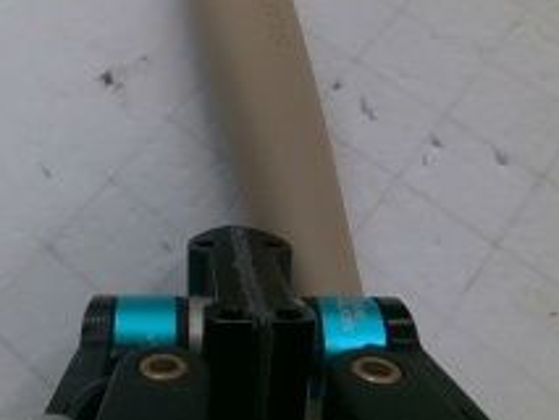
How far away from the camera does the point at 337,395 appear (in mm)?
68

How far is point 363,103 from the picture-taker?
0.446 feet

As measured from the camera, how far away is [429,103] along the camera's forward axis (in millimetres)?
138

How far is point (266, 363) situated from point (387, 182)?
0.213 ft

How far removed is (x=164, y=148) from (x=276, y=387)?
0.221ft

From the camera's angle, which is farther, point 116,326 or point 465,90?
point 465,90

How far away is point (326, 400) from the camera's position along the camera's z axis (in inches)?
2.77

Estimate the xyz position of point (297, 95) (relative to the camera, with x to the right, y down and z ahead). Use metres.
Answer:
(0.003, -0.020, 0.103)

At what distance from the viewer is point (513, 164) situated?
13.4 cm

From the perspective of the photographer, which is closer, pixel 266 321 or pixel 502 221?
pixel 266 321

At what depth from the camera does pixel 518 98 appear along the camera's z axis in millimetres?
142

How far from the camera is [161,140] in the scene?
12.5cm

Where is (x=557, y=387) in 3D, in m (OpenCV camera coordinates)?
(0.051, 0.033, 0.114)

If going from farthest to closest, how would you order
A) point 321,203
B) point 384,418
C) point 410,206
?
point 410,206, point 321,203, point 384,418

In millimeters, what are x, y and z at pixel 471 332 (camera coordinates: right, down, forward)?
(36, 24, 117)

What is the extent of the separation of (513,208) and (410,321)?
0.06m

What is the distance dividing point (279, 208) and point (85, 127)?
5.3cm

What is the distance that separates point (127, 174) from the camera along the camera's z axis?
121 millimetres

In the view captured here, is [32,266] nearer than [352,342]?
No

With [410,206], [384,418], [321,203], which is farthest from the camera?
[410,206]

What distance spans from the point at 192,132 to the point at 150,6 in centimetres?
3.8

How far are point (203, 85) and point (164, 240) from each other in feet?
0.13

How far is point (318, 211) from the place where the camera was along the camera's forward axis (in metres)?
0.10
